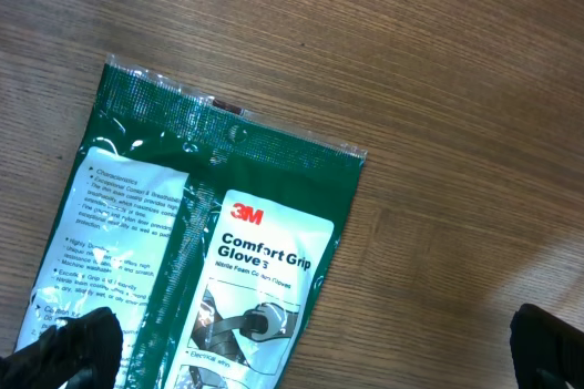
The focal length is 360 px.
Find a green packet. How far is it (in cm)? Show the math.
Position in the image: (202, 216)
Edges: (60, 206), (314, 302)
Apparent size = sqrt((314 - 60)^2 + (302 - 206)^2) = 272 px
Physical size ≈ 14.2 cm
Distance from the camera = focal length * physical size / apparent size = 360 * 14.2 / 272 = 18.8 cm
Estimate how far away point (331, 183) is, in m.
0.213
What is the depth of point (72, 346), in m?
0.067
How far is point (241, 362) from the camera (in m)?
0.193
